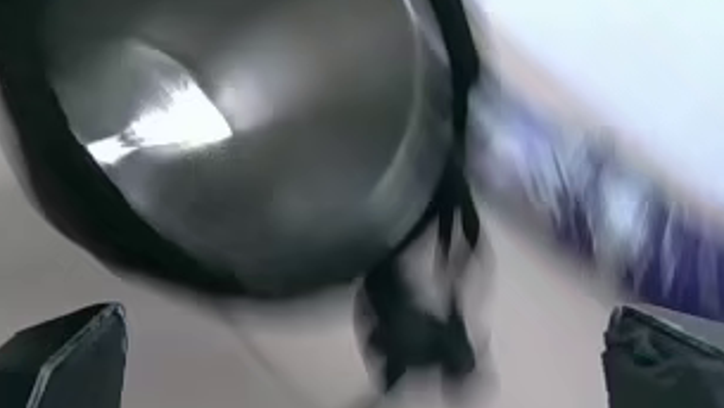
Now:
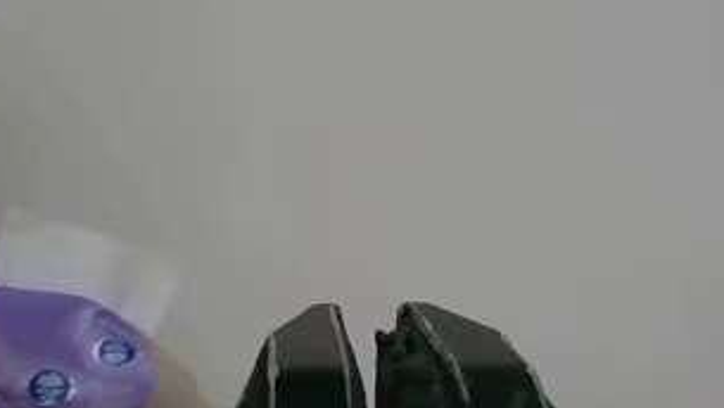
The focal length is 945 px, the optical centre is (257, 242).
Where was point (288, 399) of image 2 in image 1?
on the gripper
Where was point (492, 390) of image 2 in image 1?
on the gripper
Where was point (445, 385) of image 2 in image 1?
on the gripper
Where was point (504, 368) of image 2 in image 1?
on the gripper
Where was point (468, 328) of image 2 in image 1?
on the gripper
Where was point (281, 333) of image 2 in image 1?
on the gripper
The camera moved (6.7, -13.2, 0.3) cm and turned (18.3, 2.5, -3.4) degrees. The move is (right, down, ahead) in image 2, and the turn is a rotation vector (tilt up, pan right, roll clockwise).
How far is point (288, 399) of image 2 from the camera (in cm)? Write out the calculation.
In image 1: it moves with the camera, so can't triangulate
Estimated depth ≈ 7.7 cm
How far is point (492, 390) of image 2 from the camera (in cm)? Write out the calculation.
In image 1: it moves with the camera, so can't triangulate
Estimated depth ≈ 7.3 cm
